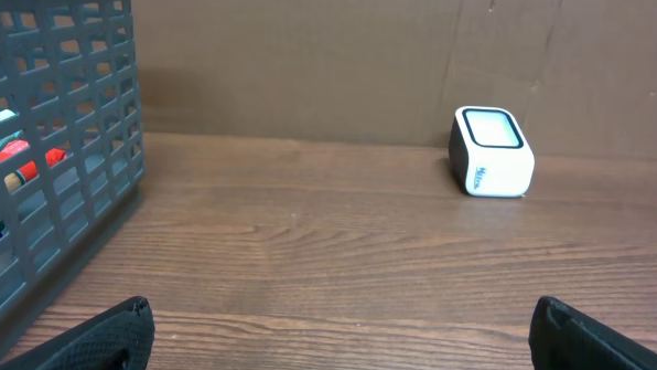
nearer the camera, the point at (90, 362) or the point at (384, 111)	point at (90, 362)
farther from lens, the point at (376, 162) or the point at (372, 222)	point at (376, 162)
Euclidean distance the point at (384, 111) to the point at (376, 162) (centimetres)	10.9
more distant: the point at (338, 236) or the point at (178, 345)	point at (338, 236)
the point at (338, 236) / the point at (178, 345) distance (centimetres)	18.3
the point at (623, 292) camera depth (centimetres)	32.8
